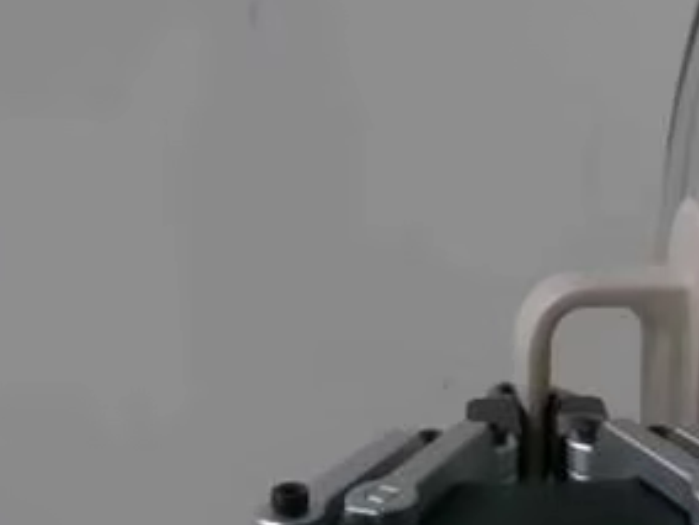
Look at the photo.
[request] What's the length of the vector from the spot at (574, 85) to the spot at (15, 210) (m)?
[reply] 0.335
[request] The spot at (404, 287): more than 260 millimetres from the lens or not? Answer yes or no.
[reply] yes
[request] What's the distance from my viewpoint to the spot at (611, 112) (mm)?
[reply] 465
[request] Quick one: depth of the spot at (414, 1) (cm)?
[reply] 46.3
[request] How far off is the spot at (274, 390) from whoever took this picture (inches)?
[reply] 20.2
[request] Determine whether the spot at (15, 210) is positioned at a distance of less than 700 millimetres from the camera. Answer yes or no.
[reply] yes
